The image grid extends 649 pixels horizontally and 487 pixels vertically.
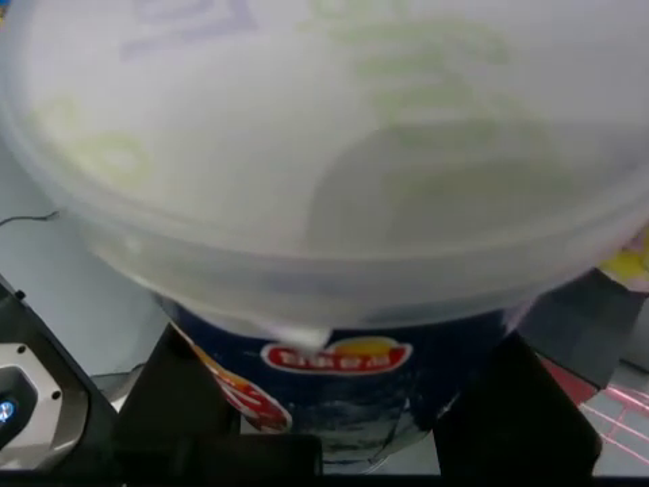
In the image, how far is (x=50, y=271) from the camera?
128.9 centimetres

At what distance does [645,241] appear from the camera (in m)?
0.619

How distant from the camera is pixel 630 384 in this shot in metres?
1.078

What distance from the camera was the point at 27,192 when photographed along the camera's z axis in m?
1.432

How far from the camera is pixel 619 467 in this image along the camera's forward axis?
1.009 meters

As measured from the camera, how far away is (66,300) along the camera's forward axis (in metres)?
1.237

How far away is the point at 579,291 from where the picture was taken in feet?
2.199

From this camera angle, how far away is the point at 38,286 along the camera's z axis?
1.264 metres

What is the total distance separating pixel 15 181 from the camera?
144.9cm
